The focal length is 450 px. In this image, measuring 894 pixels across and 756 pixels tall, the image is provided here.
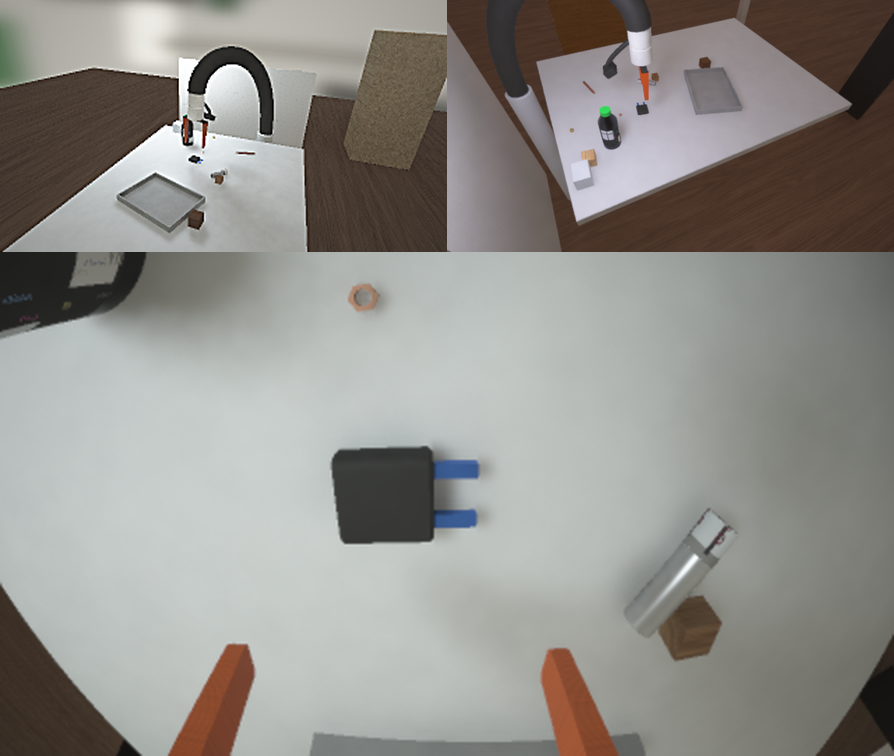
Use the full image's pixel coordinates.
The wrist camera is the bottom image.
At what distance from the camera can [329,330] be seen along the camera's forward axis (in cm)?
15.3

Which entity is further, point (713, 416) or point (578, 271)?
point (713, 416)

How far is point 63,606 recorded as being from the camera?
0.205 metres

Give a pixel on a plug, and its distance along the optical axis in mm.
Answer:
(394, 494), 169 mm

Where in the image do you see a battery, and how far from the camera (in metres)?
(680,575), 0.195 metres

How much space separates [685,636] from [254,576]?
0.224m

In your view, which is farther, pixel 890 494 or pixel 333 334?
pixel 890 494

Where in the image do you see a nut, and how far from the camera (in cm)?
[356,305], 14.5 cm

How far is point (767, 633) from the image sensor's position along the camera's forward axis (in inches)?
9.86

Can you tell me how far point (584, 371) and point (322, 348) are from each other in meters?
0.101

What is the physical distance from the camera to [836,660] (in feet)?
0.941

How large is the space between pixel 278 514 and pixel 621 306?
168mm

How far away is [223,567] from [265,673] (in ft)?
0.256

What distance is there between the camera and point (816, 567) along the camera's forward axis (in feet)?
0.744

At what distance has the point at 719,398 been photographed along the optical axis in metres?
0.173

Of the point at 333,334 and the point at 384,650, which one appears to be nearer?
the point at 333,334

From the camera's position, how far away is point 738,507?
20.0cm

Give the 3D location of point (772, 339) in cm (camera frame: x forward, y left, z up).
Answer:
(16.0, -15.4, 7.7)

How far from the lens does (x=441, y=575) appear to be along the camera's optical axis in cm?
20.6

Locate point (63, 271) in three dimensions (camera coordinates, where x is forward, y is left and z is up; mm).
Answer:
(86, 114, 75)

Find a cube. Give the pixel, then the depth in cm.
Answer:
[690,629], 20.4 cm
